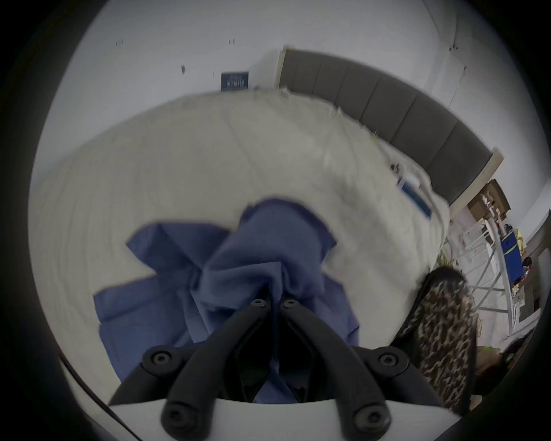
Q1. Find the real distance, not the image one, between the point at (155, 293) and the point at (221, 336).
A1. About 16.5cm

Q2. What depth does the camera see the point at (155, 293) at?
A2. About 15.4cm

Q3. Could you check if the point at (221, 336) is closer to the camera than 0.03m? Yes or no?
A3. No

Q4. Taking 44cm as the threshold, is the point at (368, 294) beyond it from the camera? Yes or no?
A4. No

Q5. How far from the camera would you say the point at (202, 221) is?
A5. About 22.0cm

